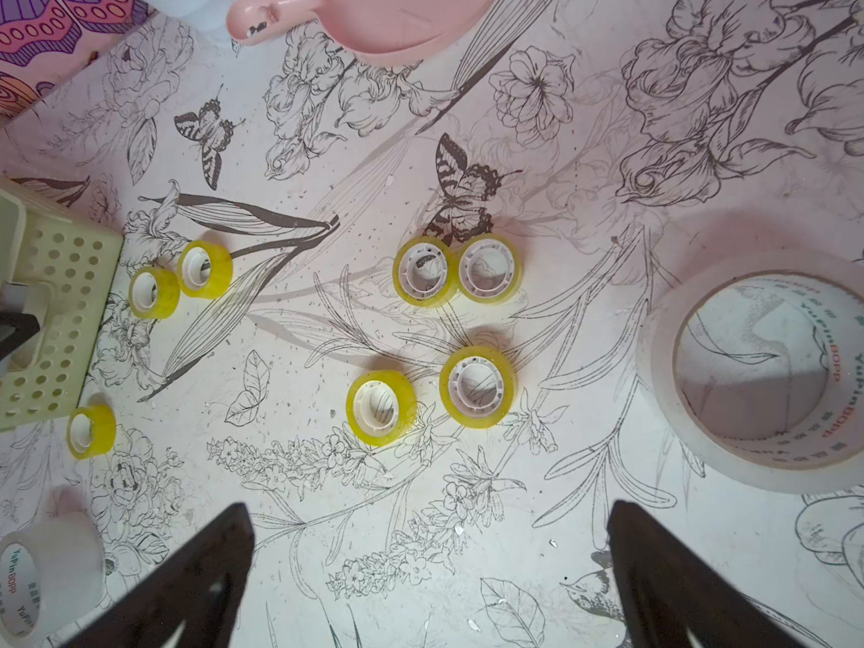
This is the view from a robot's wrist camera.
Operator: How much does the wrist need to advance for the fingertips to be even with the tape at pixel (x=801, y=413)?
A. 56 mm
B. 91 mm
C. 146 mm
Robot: B
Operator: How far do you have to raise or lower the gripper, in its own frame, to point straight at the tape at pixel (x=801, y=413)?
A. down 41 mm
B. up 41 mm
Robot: A
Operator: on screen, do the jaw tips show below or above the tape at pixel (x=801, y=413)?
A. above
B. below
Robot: B
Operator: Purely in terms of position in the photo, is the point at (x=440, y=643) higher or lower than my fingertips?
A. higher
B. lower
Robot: B
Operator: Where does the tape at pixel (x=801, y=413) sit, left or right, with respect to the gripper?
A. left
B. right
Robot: B
